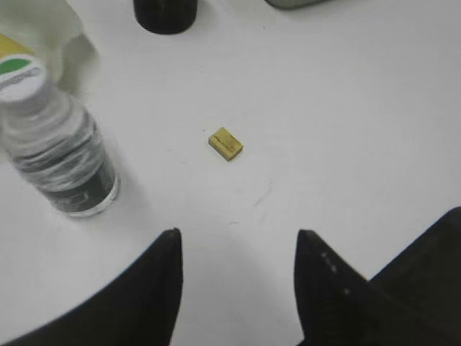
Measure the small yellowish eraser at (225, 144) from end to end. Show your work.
True size ≈ 3.2 cm
Edges: (214, 133), (236, 155)
Apparent size = √((236 − 214)² + (155 − 133)²) = 31 px
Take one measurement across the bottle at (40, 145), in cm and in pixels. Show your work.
True size ≈ 5.9 cm
Edges: (16, 169), (82, 105)
Apparent size = √((82 − 16)² + (169 − 105)²) = 92 px
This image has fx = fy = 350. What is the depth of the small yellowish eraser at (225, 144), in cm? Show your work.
Depth = focal length × true size ÷ apparent size = 350 × 3.2 ÷ 31 = 36.1 cm
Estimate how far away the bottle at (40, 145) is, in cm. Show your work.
Depth = focal length × true size ÷ apparent size = 350 × 5.9 ÷ 92 = 22.4 cm
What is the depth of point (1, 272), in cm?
29.6
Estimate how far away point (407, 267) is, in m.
0.340
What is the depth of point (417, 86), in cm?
44.3
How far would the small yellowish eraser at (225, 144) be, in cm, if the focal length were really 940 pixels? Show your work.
Depth = focal length × true size ÷ apparent size = 940 × 3.2 ÷ 31 = 97.0 cm
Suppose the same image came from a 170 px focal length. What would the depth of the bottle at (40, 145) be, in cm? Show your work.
Depth = focal length × true size ÷ apparent size = 170 × 5.9 ÷ 92 = 10.9 cm
